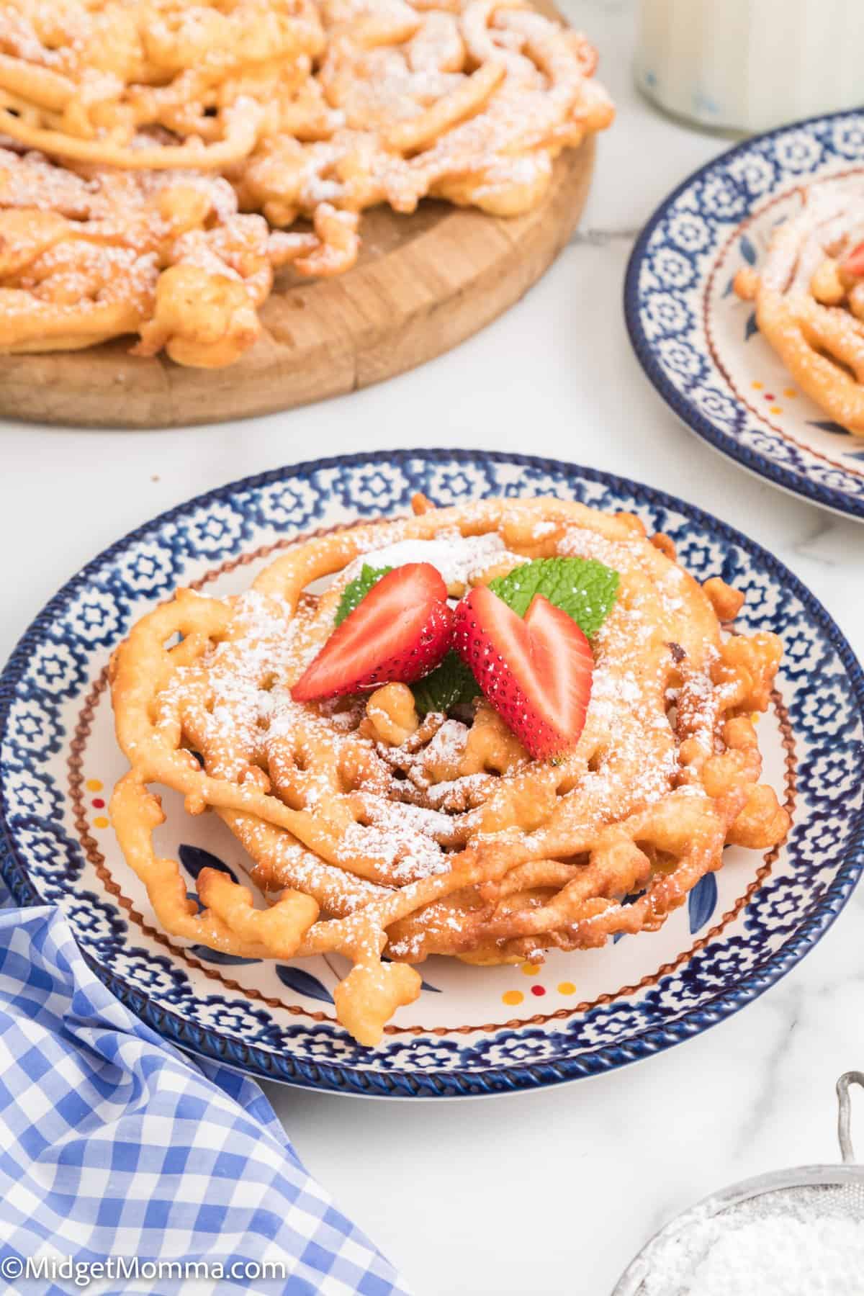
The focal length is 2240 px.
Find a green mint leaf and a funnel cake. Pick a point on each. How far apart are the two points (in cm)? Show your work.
Green mint leaf: pixel (562, 589), depth ≈ 56.9 cm
Funnel cake: pixel (443, 782), depth ≈ 54.0 cm
Difference across the image ≈ 5.6 cm
Depth difference = 56.9 − 54.0 = 2.9 cm
Straight-line distance = √(difference across the image² + depth difference²) = √(5.6² + 2.9²) = 6.3 cm
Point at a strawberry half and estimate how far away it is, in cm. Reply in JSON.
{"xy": [528, 667], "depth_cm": 53.1}
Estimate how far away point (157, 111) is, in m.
0.72
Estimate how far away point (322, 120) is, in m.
0.75
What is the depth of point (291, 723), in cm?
55.3
